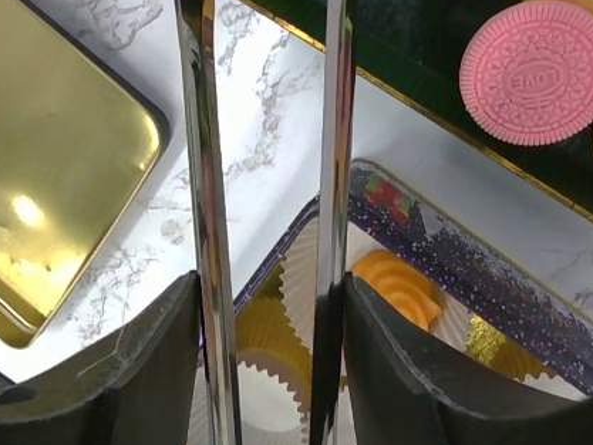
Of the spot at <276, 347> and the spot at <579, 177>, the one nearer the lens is the spot at <579, 177>.
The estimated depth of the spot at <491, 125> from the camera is 184 millimetres.
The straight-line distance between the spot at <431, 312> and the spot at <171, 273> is 130 millimetres.
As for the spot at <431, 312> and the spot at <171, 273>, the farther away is the spot at <171, 273>.
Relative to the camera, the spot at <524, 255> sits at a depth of 222 millimetres.
